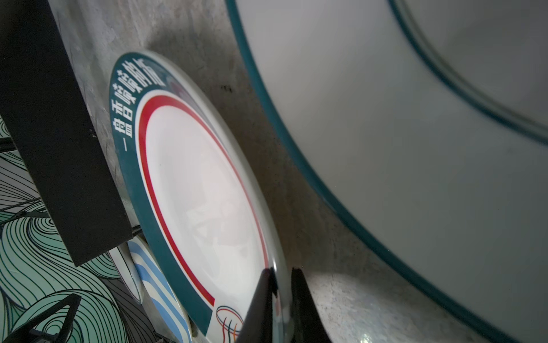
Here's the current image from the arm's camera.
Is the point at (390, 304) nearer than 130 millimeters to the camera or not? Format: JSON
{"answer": true}
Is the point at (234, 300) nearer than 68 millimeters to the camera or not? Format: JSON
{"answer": false}
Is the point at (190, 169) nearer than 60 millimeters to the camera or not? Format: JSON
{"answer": false}
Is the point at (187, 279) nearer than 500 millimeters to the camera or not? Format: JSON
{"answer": true}
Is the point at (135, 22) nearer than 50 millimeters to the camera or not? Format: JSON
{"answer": false}
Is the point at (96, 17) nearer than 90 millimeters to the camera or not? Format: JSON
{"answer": false}
